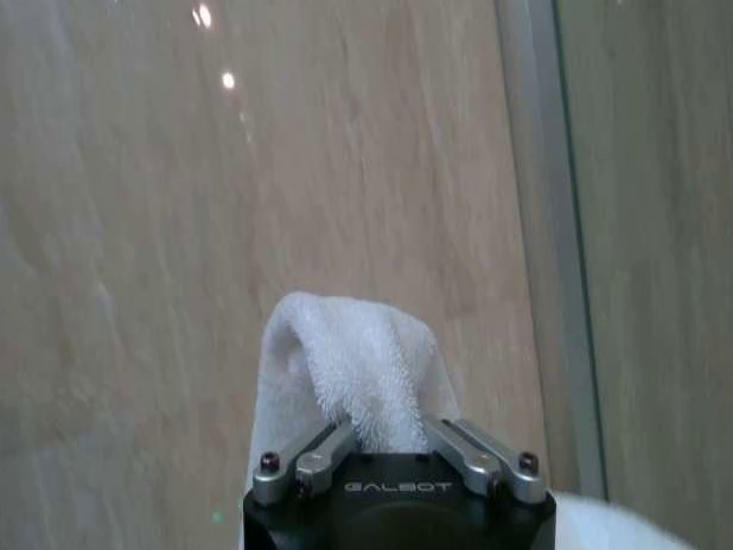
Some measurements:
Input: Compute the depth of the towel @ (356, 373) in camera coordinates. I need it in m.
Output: 0.178 meters
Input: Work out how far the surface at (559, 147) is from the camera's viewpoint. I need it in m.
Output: 0.323 meters
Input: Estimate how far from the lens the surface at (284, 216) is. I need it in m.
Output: 0.330 meters
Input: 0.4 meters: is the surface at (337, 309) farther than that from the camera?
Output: no
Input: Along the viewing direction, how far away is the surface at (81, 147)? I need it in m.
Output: 0.304 meters
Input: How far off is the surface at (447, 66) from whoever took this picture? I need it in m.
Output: 0.348 meters
